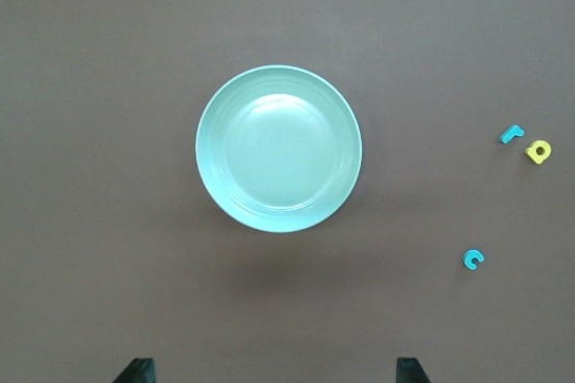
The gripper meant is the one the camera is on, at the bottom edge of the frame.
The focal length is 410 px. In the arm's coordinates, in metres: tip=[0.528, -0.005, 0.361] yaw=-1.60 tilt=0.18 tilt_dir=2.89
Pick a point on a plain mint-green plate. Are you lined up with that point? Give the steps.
Plain mint-green plate: at (280, 150)
Where the gripper would land: (305, 187)
Gap right in the picture ≈ -0.031 m
Gap up in the picture ≈ 0.046 m
Picture right, in the arm's axes = (cos(yaw), sin(yaw)) = (cos(-1.60), sin(-1.60)) = (-0.029, -1.000)
Picture up, in the arm's axes = (-sin(yaw), cos(yaw)) = (1.000, -0.029)
Move = gap right × picture right + gap up × picture up = -0.031 × (-0.029, -1.000) + 0.046 × (1.000, -0.029) = (0.047, 0.030) m
New position = tip + move = (0.528, -0.005) + (0.047, 0.030) = (0.575, 0.025) m
Length of the move = √(0.047² + 0.030²) = 0.056 m
Lined up (within 0.02 m)? 0.056 ≥ 0.02, so no
